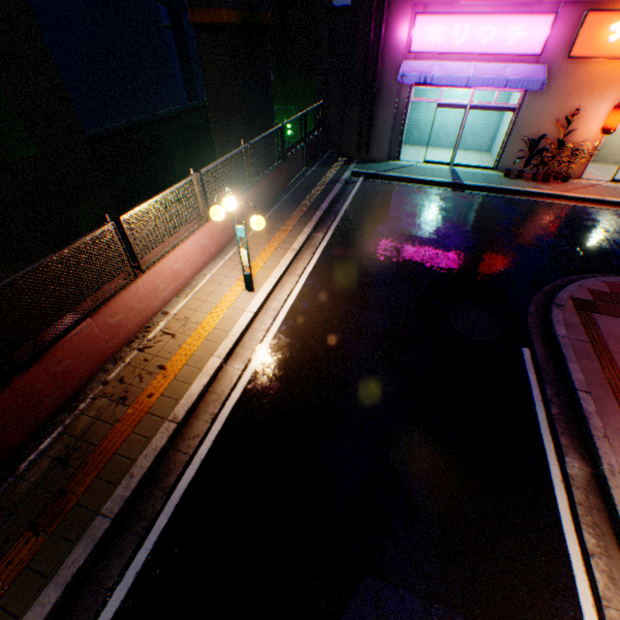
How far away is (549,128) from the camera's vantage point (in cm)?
1233

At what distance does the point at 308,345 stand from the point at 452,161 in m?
12.7

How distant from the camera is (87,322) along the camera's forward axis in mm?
5230

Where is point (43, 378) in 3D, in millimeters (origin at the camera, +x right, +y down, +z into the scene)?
(-4052, 1037, 4707)

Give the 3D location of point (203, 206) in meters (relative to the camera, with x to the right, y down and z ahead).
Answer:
(-2.57, -2.50, 7.50)

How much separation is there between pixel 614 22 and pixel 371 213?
9.70 m

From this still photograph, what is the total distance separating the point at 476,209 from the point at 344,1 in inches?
387

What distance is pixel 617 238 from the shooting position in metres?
9.88

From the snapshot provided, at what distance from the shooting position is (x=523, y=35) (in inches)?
427

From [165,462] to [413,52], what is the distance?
15.6 metres

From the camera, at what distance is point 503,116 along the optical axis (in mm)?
14844

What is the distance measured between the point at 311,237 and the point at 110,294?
593 centimetres

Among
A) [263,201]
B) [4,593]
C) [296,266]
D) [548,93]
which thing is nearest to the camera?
[4,593]

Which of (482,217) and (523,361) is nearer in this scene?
(523,361)

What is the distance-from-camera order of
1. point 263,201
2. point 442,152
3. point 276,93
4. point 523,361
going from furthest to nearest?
point 276,93
point 442,152
point 263,201
point 523,361

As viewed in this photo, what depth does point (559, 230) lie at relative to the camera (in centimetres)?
1029

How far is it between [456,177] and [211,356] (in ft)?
42.0

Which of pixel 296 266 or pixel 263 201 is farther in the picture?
pixel 263 201

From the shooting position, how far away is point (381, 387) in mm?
5719

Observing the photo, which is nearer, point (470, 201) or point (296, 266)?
point (296, 266)

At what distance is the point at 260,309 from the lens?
7160mm

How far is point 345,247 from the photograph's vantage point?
940cm

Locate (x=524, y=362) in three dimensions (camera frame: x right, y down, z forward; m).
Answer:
(4.27, 1.05, 6.17)
